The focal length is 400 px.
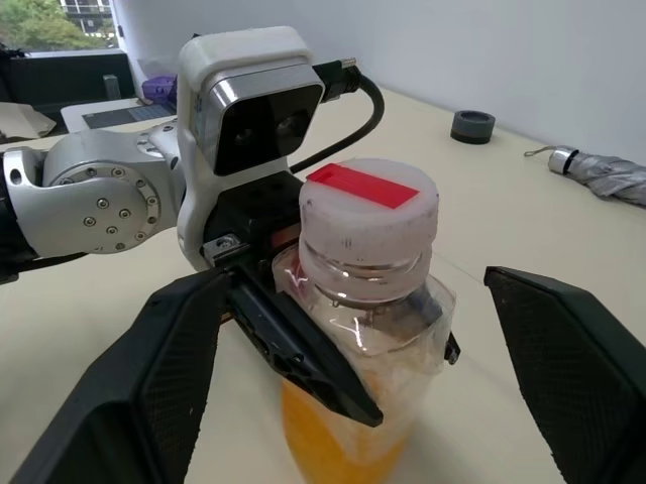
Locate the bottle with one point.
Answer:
(369, 332)

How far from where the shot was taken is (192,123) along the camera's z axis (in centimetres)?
15.6

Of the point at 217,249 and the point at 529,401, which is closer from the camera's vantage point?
the point at 529,401

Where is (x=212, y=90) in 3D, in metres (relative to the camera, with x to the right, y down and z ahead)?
(-0.036, -0.052, 0.136)

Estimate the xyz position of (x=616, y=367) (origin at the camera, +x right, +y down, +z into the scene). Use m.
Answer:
(0.046, 0.019, 0.061)

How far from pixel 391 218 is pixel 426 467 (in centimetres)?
18.2

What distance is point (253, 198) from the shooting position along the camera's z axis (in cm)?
17.8

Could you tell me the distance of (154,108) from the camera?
1.020 metres

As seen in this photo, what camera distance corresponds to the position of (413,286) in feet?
0.397

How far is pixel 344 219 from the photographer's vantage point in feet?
0.352

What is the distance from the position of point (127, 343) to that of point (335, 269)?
0.062 m

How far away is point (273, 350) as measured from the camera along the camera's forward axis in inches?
5.18

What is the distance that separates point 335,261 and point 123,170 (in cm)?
14.8

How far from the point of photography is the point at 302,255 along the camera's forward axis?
0.129m

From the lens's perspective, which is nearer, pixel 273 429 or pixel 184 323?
pixel 184 323

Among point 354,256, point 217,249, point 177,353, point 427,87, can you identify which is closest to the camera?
point 177,353

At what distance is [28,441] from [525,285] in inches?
10.87

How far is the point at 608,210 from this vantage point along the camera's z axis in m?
0.475
